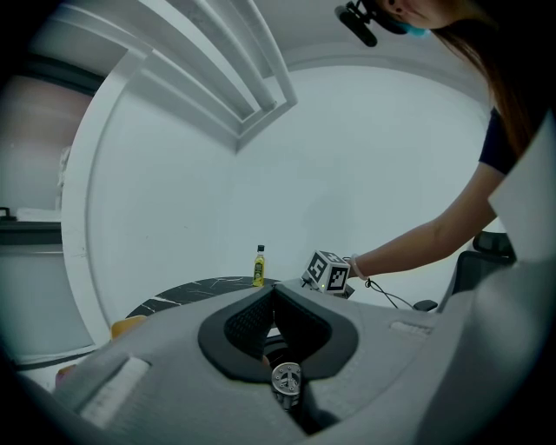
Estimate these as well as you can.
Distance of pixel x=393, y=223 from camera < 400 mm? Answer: no
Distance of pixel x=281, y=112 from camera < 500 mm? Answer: no
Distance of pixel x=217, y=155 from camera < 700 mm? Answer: no
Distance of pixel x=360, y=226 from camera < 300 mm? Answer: no
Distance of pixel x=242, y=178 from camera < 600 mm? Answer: no
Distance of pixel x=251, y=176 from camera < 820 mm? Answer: no
